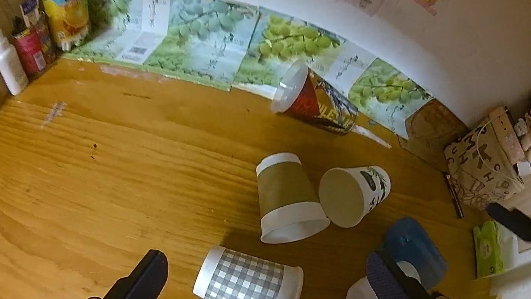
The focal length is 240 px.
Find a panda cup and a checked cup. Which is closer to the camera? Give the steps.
Panda cup: pixel (353, 195), depth ≈ 25.9 cm
Checked cup: pixel (247, 289), depth ≈ 18.2 cm
Compare the depths: 18.2 < 25.9
Answer: checked cup
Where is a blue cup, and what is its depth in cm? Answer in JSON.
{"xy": [414, 247], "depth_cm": 26.1}
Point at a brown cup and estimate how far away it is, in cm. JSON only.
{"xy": [288, 197], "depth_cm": 22.7}
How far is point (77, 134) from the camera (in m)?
0.24
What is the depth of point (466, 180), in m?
0.40
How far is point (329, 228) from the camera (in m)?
0.29
